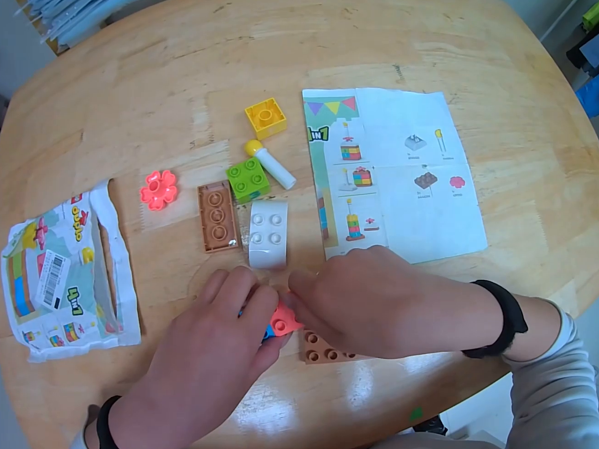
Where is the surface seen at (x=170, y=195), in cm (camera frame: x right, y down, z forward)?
(-12.4, -2.9, 24.9)

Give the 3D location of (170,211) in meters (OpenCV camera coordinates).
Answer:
(-0.127, -0.014, 0.257)

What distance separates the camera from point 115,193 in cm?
26.3

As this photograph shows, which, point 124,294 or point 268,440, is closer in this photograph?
point 268,440

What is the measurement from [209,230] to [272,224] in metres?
0.060

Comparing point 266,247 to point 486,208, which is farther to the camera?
point 486,208

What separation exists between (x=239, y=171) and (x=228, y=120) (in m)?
0.078

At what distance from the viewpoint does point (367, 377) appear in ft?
0.738

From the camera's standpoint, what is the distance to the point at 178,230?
0.829ft

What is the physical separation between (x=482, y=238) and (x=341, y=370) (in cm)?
20.3

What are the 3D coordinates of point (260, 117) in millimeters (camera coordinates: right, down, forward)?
(-39, -106, 263)

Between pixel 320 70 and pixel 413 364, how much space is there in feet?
1.104

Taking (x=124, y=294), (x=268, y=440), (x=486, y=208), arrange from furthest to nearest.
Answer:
(x=486, y=208), (x=124, y=294), (x=268, y=440)

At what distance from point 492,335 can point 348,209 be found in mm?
169

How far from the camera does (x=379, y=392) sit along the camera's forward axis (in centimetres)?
22.0

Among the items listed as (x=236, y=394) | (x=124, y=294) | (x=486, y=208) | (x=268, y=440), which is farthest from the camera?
(x=486, y=208)

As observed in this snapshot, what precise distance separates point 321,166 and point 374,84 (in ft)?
0.439

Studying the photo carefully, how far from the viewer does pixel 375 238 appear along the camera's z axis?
25.7 cm

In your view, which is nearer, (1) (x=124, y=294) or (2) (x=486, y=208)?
(1) (x=124, y=294)

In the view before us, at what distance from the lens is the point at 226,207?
0.834 feet

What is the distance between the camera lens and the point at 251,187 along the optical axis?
245mm

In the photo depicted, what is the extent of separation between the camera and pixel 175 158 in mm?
272

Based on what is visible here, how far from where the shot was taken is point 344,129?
28.2cm
